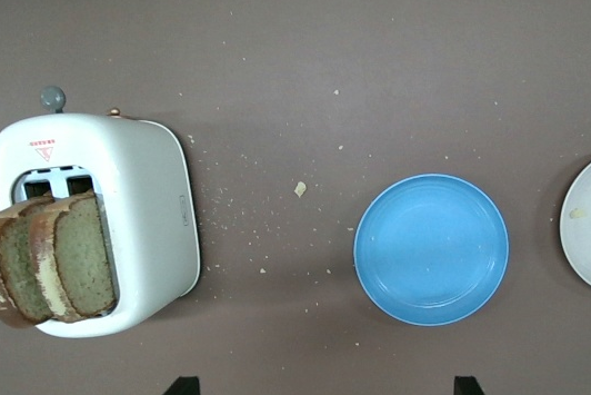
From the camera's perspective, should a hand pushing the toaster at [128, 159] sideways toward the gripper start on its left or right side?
left
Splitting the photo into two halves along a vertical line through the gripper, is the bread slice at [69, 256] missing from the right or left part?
right
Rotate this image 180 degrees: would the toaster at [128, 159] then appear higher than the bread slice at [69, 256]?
no
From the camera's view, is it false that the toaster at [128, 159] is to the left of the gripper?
no
